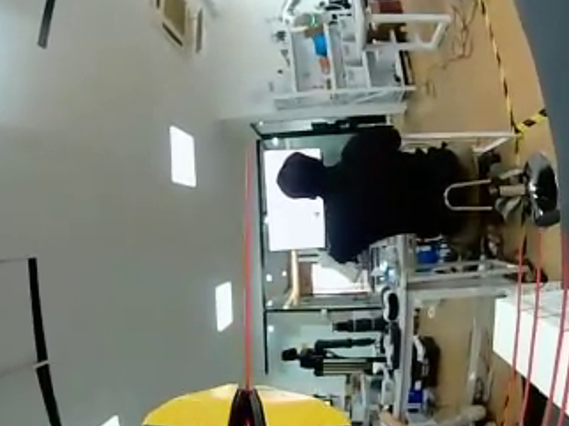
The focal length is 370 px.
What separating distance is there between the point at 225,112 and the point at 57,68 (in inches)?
121.01

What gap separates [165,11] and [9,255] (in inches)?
117.05

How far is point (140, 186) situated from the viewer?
2.925m

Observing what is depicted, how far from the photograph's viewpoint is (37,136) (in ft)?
5.721

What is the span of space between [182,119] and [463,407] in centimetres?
367.1

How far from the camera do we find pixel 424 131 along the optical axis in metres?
3.849

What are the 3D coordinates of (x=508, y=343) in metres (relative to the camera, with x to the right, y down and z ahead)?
(0.241, 0.134, 0.326)

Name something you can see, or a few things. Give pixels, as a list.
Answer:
- thin red strand [248,274]

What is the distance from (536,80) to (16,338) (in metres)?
2.935

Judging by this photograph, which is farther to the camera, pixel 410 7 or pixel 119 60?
pixel 410 7

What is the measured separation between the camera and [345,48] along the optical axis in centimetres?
435.0

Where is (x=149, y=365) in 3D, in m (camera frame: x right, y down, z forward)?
(-1.138, 1.301, 2.843)

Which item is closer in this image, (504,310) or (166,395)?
(504,310)

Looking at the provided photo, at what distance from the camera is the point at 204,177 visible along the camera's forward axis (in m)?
4.385

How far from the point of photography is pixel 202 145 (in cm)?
433.2

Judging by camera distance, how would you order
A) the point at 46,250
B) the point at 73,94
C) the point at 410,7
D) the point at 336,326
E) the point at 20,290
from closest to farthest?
the point at 20,290, the point at 46,250, the point at 73,94, the point at 410,7, the point at 336,326

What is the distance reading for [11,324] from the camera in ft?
4.765

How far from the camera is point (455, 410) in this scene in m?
2.792
